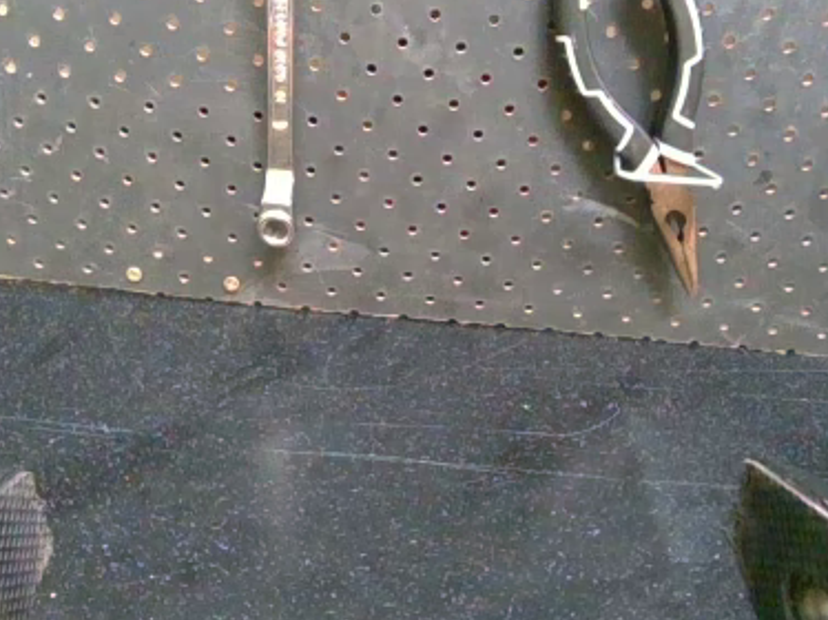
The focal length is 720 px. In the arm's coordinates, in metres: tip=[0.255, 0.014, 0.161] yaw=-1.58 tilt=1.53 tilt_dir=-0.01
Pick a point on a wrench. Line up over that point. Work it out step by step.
Wrench: at (277, 45)
Where the gripper would land: below the image
Error right in the image ≈ -0.058 m
Error up in the image ≈ 0.249 m
Image right, in the arm's axes = (cos(yaw), sin(yaw)) = (cos(-1.58), sin(-1.58)) = (-0.009, -1.000)
Image up, in the arm's axes = (-sin(yaw), cos(yaw)) = (1.000, -0.009)
Move = error right * image right + error up * image up = -0.058 * (-0.009, -1.000) + 0.249 * (1.000, -0.009) = (0.250, 0.056) m
New position = tip + move = (0.255, 0.014) + (0.250, 0.056) = (0.505, 0.070) m
Distance to move = sqrt(0.250^2 + 0.056^2) = 0.256 m
Already lined up (within 0.02 m)? 0.256 >= 0.02, so no
